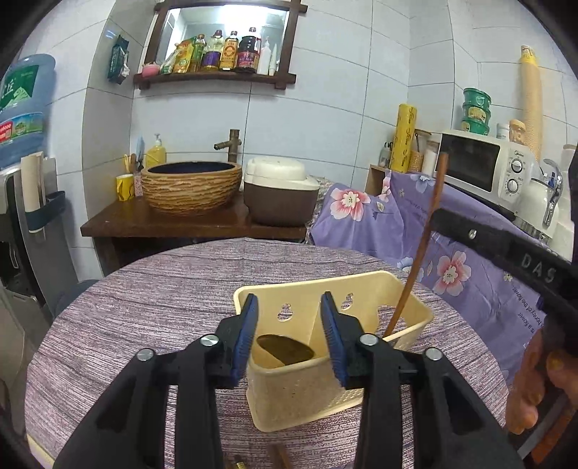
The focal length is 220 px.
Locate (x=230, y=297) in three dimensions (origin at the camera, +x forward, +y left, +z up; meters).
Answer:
(0.361, 0.101, -0.094)

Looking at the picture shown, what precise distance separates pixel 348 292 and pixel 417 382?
0.133 metres

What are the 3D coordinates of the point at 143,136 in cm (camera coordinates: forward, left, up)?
(80.9, 70.7, 51.1)

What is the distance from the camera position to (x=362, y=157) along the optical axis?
1.121 metres

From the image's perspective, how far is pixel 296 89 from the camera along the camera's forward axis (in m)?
0.888

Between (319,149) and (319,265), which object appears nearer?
(319,265)

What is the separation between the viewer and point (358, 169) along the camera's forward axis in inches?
45.39

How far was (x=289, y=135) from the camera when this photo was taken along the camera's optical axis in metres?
0.993

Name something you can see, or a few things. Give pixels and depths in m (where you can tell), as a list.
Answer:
- wooden counter [173,220]: 0.627 m
- woven-look basin [192,187]: 0.597 m
- cream plastic utensil holder [301,389]: 0.122 m
- floral purple cloth [415,231]: 0.812 m
- rice cooker [280,191]: 0.599 m
- microwave [488,162]

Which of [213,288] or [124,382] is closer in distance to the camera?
[124,382]

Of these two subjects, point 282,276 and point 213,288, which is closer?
point 213,288

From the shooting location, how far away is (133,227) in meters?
0.564

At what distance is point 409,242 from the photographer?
83.2 cm

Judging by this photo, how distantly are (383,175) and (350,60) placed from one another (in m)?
0.675

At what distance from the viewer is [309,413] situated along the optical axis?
171 millimetres

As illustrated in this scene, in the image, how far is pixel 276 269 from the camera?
17.92 inches

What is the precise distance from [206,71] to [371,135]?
2.973 feet

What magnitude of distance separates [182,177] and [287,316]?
561 millimetres
